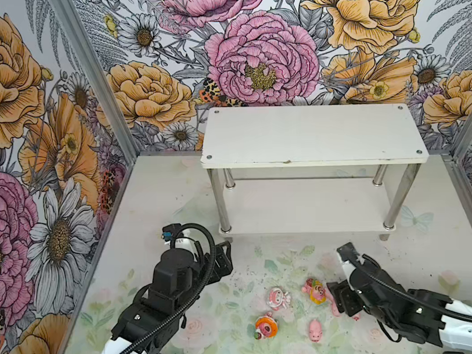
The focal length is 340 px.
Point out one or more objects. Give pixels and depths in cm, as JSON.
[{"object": "white two-tier shelf", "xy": [336, 169], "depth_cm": 117.0}, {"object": "pink pig toy front", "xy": [315, 330], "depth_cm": 82.3}]
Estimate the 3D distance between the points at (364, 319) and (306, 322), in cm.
15.0
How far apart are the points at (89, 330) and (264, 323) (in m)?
0.43
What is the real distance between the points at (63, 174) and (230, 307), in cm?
54.4
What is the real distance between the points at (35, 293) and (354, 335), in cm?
75.1
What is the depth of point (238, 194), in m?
1.06
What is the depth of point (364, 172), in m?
1.19
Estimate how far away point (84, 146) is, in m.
0.96
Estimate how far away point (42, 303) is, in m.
0.80
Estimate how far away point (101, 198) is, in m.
1.06
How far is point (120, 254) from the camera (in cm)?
96.7
